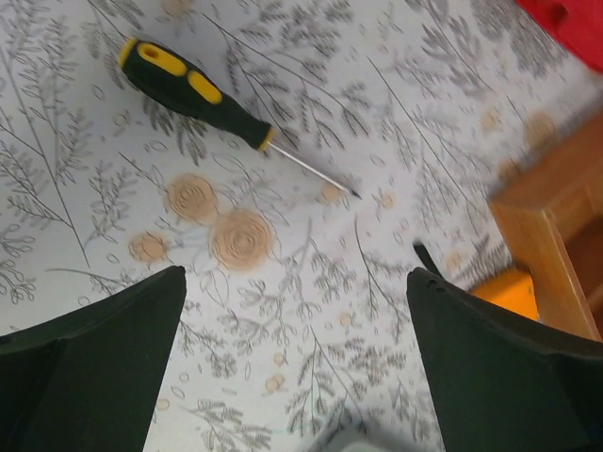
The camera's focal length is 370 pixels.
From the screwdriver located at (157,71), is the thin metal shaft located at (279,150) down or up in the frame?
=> Down.
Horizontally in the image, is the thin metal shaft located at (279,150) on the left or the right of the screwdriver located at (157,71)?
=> Right.
